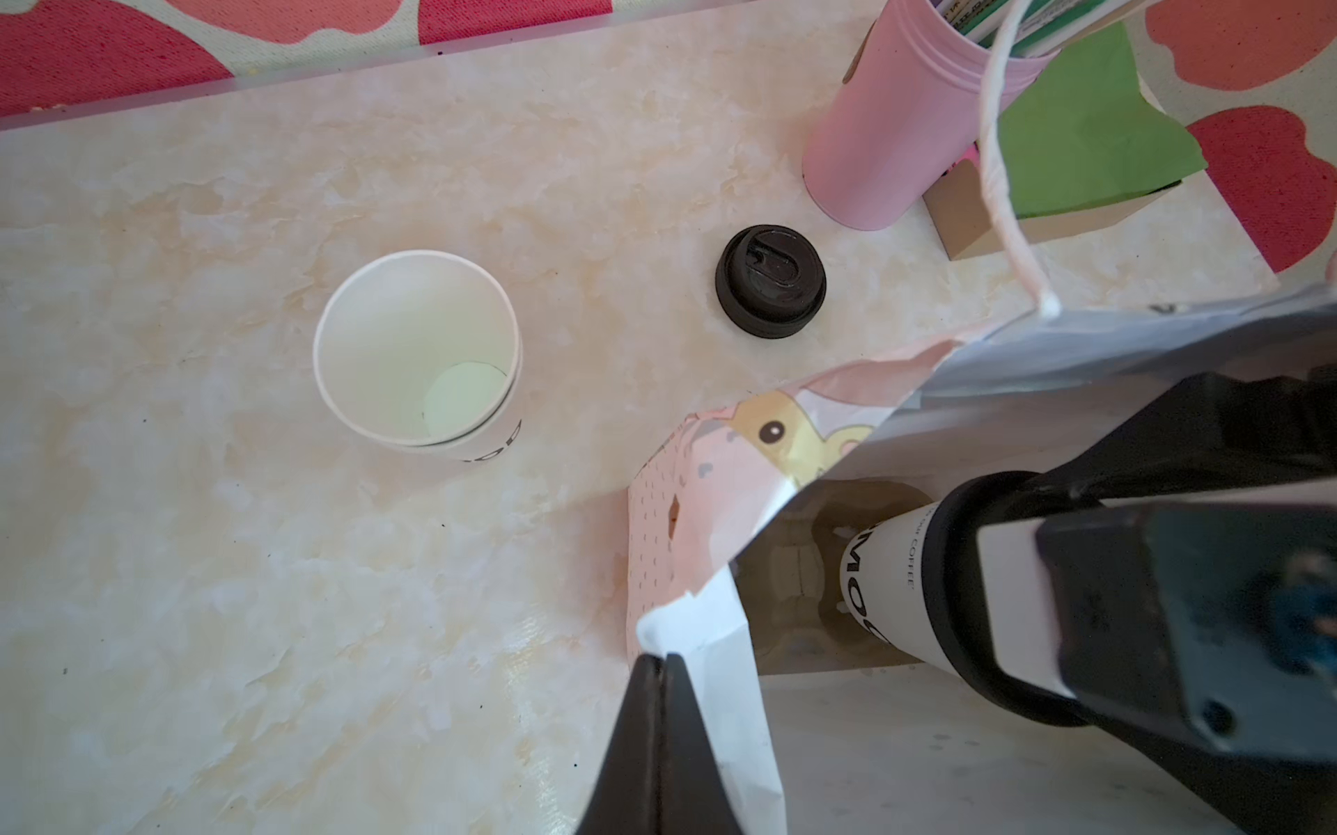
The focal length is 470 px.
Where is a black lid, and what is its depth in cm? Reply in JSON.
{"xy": [768, 273], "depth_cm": 36.6}
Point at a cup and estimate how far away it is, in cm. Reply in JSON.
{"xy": [415, 355], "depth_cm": 27.8}
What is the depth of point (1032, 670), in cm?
9.1
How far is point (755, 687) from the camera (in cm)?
9.8
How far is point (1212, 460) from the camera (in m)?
0.117
